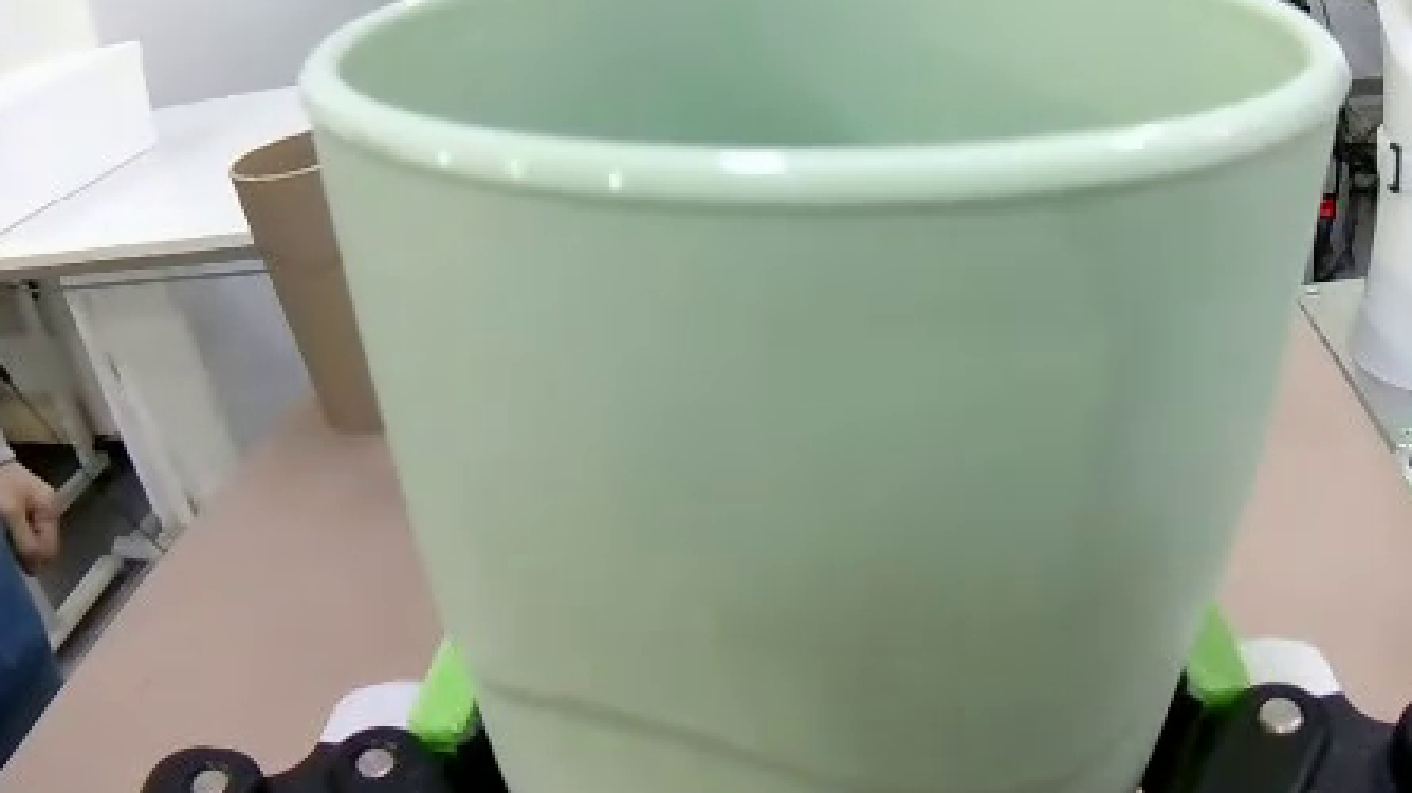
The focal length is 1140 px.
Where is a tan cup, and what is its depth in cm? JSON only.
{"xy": [277, 182], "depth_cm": 57.2}
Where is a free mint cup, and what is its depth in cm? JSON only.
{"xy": [826, 296], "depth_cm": 6.0}
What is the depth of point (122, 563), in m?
2.082
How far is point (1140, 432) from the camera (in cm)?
6.8
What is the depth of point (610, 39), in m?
0.118
